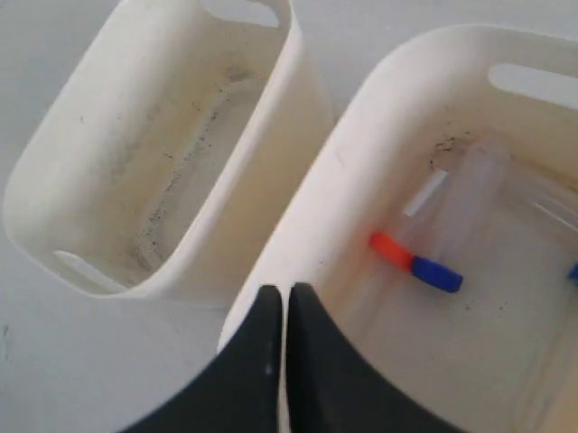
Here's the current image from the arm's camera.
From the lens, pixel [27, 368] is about 44.5 cm away.
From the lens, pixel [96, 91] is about 37.6 cm away.
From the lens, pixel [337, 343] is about 8.6 cm away.
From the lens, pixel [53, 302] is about 46.3 cm away.
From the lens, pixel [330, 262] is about 28.1 cm away.
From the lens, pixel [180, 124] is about 45.8 cm away.
